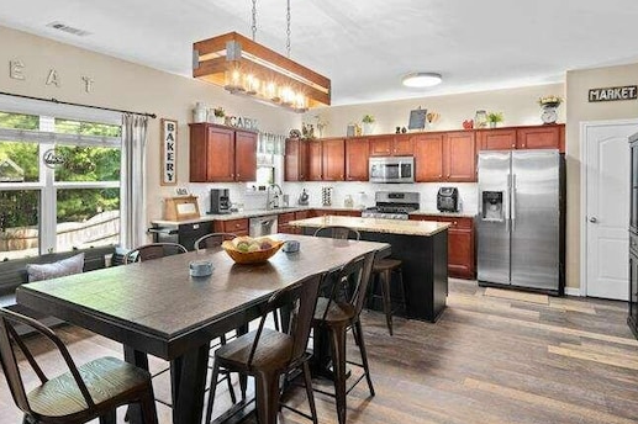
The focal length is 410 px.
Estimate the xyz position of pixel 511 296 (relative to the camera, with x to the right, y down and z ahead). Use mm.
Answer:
(2396, 1047, 5002)

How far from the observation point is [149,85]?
503 cm

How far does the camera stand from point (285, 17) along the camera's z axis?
3441mm

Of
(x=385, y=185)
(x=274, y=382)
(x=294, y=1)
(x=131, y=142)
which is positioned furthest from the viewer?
(x=385, y=185)

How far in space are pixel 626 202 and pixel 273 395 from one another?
4882 millimetres

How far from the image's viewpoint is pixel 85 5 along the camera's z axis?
10.8 ft

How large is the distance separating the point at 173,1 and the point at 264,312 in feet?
8.64

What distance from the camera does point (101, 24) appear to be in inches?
144

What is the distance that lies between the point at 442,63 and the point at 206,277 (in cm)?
392

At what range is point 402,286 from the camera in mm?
4199

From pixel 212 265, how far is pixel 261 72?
4.15 feet

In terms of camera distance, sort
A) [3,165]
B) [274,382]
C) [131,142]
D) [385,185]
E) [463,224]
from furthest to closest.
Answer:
[385,185]
[463,224]
[131,142]
[3,165]
[274,382]

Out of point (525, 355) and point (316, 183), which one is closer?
point (525, 355)

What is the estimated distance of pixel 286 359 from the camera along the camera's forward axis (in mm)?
1994

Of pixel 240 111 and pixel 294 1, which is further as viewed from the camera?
pixel 240 111

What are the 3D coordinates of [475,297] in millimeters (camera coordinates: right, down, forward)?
(1926, 1048, 4951)

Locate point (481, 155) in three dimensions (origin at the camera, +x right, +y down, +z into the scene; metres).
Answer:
(2.22, -0.77, 5.44)

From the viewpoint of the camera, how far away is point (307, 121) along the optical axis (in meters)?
7.85

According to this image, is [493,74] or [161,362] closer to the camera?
[161,362]

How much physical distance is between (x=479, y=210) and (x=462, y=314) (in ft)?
5.63

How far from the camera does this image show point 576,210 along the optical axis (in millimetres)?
5045

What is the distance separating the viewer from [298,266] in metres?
2.54

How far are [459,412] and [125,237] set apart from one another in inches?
155
